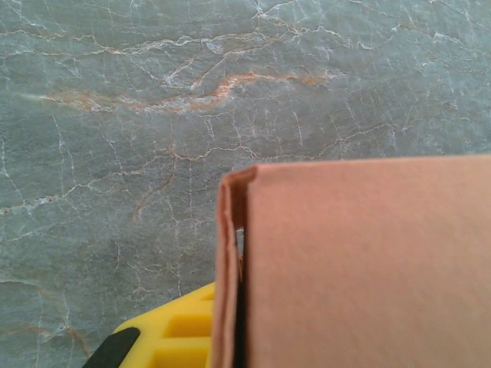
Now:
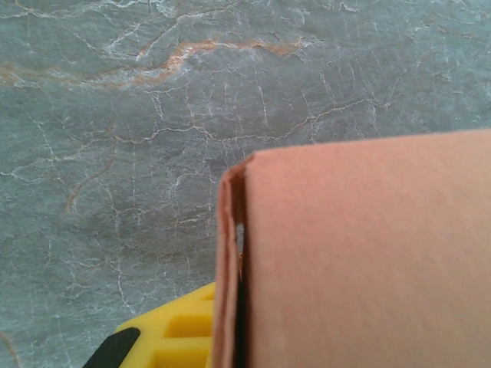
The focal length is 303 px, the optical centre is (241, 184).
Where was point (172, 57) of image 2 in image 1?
[220, 87]
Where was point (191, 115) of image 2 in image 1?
[238, 136]
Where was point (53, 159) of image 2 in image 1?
[122, 173]
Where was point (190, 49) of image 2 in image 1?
[235, 80]
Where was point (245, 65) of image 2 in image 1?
[282, 94]
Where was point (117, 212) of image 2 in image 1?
[177, 222]
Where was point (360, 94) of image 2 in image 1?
[381, 120]
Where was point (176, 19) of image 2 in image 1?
[223, 55]
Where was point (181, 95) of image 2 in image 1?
[229, 119]
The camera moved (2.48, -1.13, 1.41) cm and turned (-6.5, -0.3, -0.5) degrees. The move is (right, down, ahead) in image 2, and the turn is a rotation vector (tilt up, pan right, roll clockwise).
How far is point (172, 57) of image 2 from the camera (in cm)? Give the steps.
In image 1: (220, 87)
Lens distortion: small
With the camera's turn undone = (220, 87) rotated by (6.5, 0.3, 0.5) degrees = (222, 47)
Parallax in x = 222 - 172 = 50 px
Pixels from centre = 222 - 241 = -19 px
Depth = (focal length * move right - pixels from centre * move ahead) / parallax = (303 * 2.48 - (-19) * 1.41) / 50 = (751.44 - (-26.79)) / 50 = 778.23 / 50 = 15.6 cm
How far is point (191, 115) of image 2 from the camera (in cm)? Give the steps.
In image 1: (238, 136)
Lens distortion: small
With the camera's turn undone = (238, 136) rotated by (6.5, 0.3, 0.5) degrees = (240, 100)
Parallax in x = 240 - 191 = 49 px
Pixels from centre = 240 - 241 = -1 px
Depth = (focal length * move right - pixels from centre * move ahead) / parallax = (303 * 2.48 - (-1) * 1.41) / 49 = (751.44 - (-1.41)) / 49 = 752.85 / 49 = 15.4 cm
